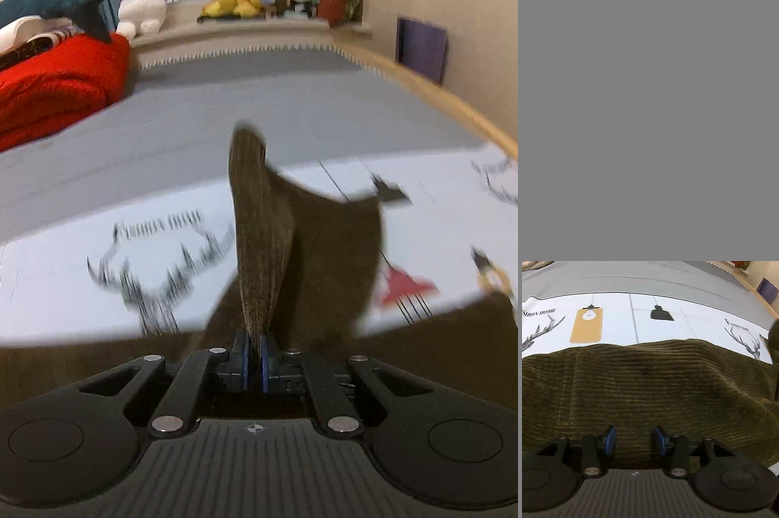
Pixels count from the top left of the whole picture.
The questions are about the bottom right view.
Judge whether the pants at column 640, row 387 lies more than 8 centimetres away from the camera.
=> yes
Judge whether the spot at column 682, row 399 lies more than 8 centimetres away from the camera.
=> yes
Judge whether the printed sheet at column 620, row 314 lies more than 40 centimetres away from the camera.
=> no
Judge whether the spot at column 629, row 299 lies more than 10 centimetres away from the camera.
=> yes
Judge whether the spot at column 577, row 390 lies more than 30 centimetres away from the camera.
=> no
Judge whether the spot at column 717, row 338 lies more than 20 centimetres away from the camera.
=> yes
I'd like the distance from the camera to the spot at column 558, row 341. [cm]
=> 23.1
